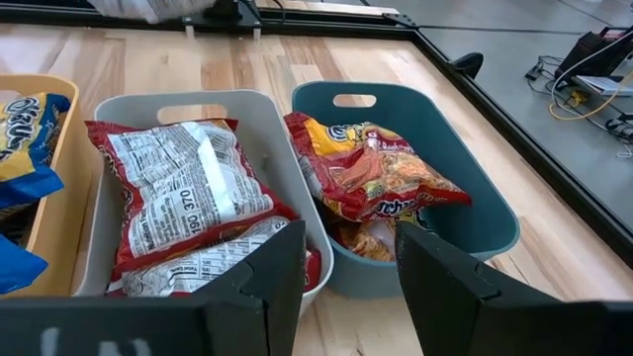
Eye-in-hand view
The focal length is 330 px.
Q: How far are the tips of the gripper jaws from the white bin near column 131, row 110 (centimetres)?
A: 26.3 centimetres
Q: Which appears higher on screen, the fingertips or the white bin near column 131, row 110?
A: the white bin near column 131, row 110
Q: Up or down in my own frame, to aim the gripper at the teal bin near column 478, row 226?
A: down
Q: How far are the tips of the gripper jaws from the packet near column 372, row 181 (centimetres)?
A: 9.8 centimetres
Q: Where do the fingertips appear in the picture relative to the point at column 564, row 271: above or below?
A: above
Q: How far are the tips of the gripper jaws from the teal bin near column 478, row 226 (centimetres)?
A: 19.9 centimetres
